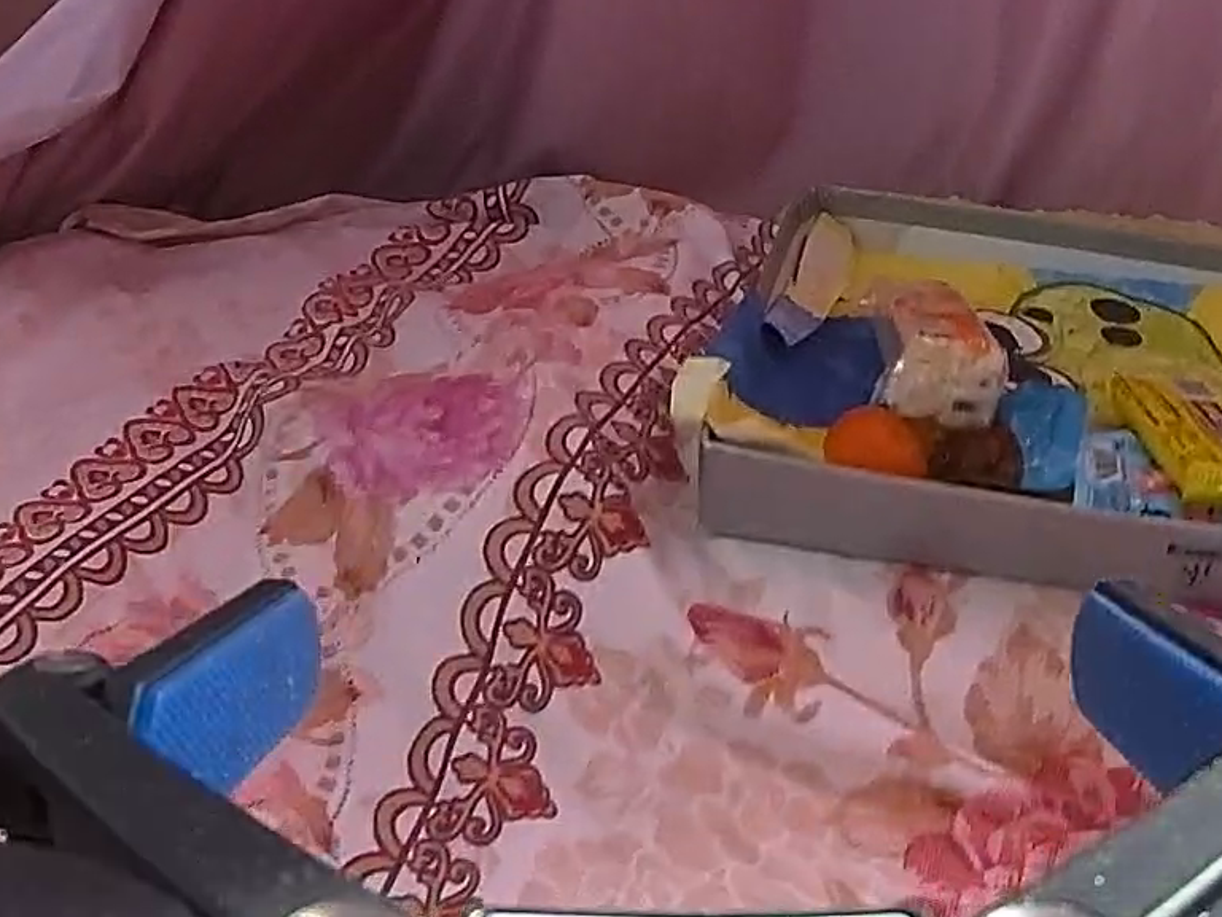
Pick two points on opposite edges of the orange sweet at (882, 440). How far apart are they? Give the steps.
Actual size ≈ 3.7 cm
Edges: (826, 432), (932, 447)
Apparent size = √((932 - 826)² + (447 - 432)²) = 107 px
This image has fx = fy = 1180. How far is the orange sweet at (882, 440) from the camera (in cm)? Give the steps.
Distance = focal length × actual size / apparent size = 1180 × 3.7 / 107 = 40.8 cm
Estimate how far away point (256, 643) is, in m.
0.114
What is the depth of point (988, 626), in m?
0.362
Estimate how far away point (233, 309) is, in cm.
54.5
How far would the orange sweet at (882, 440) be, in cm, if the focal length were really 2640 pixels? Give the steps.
Distance = focal length × actual size / apparent size = 2640 × 3.7 / 107 = 91.3 cm
